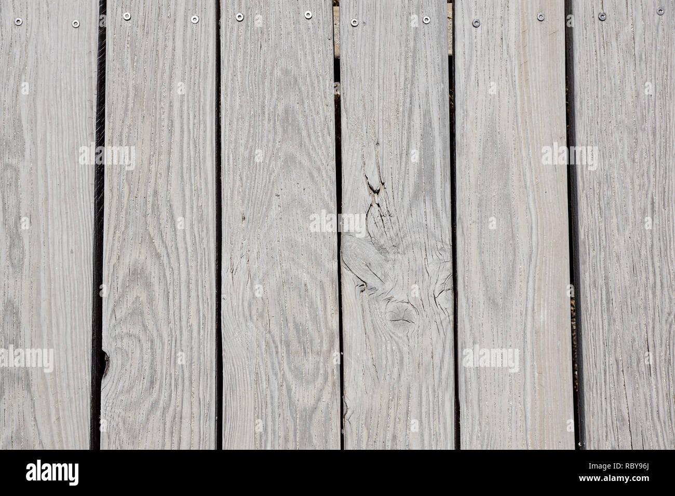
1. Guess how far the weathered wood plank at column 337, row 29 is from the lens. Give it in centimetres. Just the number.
76.3
